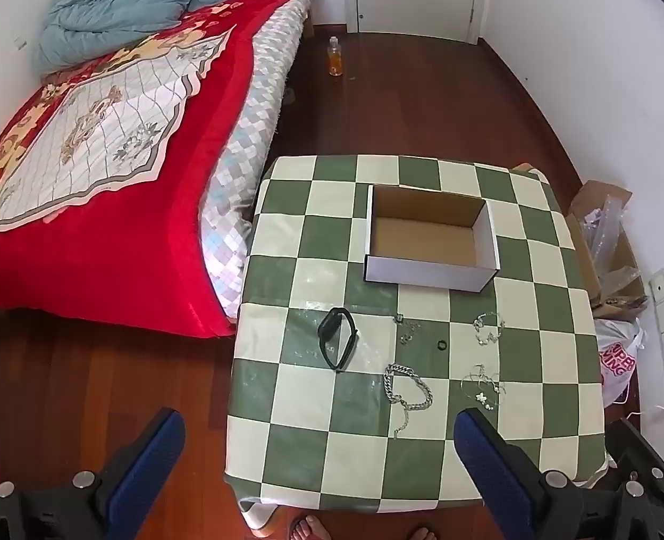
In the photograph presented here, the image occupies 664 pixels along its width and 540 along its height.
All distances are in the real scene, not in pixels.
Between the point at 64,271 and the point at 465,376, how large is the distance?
767 millimetres

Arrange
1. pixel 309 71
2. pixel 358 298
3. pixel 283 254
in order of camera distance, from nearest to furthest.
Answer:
pixel 358 298, pixel 283 254, pixel 309 71

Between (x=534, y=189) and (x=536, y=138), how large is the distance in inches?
43.47

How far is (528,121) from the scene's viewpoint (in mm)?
1368

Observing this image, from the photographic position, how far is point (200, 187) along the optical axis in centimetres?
51.2

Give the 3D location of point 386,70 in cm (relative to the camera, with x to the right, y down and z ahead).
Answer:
(31.4, -113.7, 157.8)

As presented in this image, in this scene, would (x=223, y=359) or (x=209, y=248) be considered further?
(x=223, y=359)

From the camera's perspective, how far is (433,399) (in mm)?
381

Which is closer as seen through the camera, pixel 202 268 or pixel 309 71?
pixel 202 268

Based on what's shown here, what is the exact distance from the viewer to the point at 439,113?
53.64 inches

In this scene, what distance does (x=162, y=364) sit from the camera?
34.28 inches

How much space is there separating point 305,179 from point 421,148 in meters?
0.86

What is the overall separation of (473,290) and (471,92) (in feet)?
5.08

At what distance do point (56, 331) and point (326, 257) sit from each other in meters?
1.19

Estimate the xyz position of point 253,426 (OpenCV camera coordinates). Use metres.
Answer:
(-0.101, 0.199, 0.374)

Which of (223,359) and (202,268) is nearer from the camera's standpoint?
(202,268)

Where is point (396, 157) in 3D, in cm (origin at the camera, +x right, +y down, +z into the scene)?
(12.2, -21.5, 58.3)

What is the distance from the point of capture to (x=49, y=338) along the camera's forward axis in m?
0.92

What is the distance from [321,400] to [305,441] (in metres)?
0.06

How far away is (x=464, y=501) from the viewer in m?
0.31

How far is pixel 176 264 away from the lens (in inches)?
19.78

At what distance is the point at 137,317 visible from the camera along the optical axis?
0.65 meters

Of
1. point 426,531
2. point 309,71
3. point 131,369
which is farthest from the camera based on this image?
point 309,71
